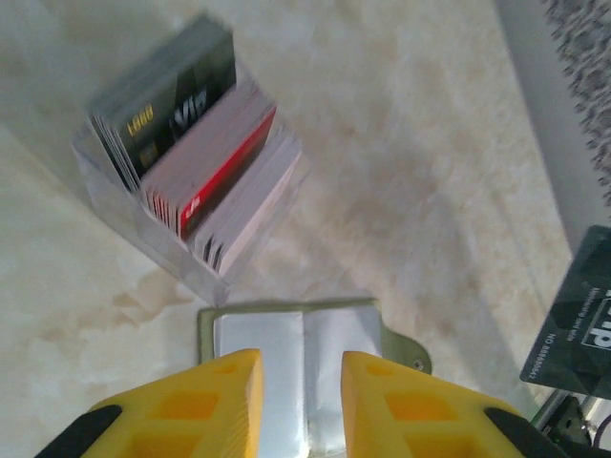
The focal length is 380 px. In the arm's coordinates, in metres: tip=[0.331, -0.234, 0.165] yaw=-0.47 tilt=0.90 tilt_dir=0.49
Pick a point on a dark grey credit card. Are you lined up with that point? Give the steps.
Dark grey credit card: pixel (569, 358)
Where the gripper would land if lowered straight down: (146, 343)
Offset right in the image ≈ 0.157 m
Offset up in the image ≈ -0.005 m
Image right, in the arm's axes = (cos(yaw), sin(yaw)) = (cos(-0.47), sin(-0.47)) = (0.892, -0.453)
Image up, in the arm's axes = (-sin(yaw), cos(yaw)) = (0.453, 0.892)
Move = offset right × image right + offset up × image up = 0.157 × (0.892, -0.453) + (-0.005) × (0.453, 0.892) = (0.138, -0.076) m
Goal = tip + move = (0.331, -0.234) + (0.138, -0.076) = (0.469, -0.310) m
Distance to move = √(0.138² + (-0.076)²) = 0.158 m
Lined up (within 0.02 m)? 0.158 ≥ 0.02, so no
